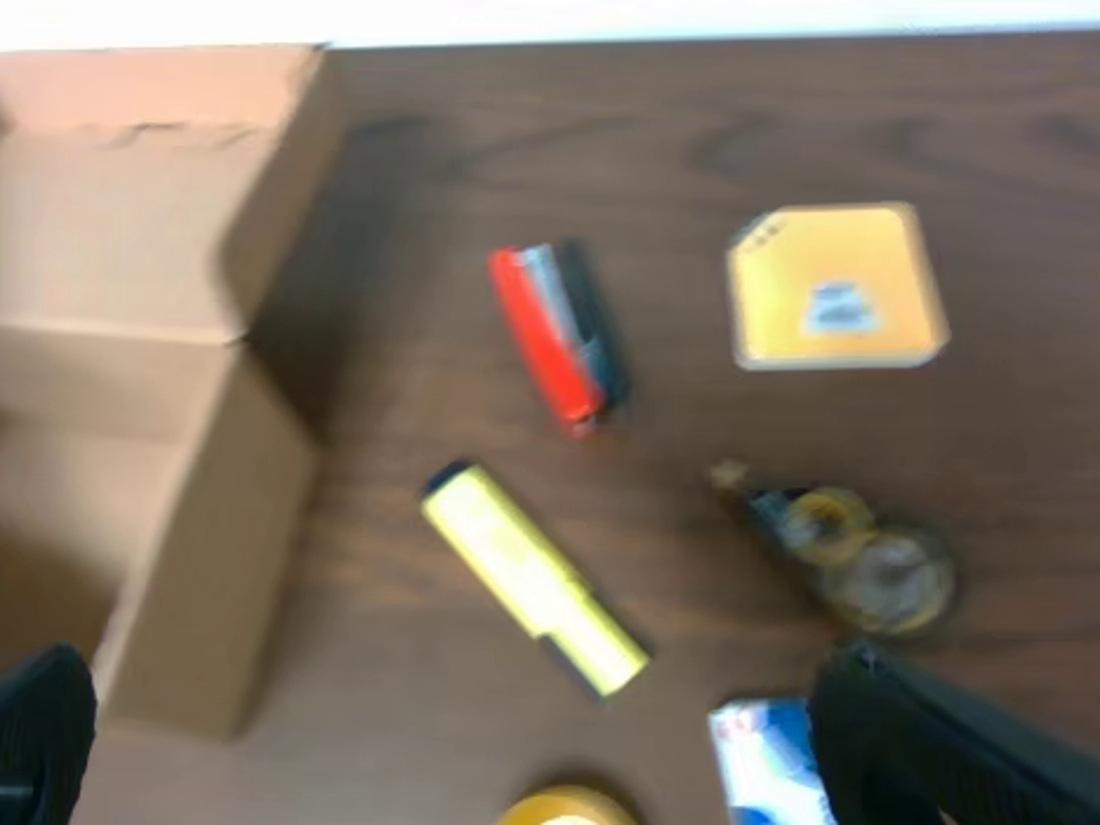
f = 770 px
For the box seen at (20, 491), the stationary target, which direction must the yellow notepad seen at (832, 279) be moved horizontally in the image? left
Is the yellow notepad less wide than 200 mm? yes
The yellow notepad doesn't move. Which direction in the frame, up or down, does the box seen at (20, 491) have to travel to reach it? up
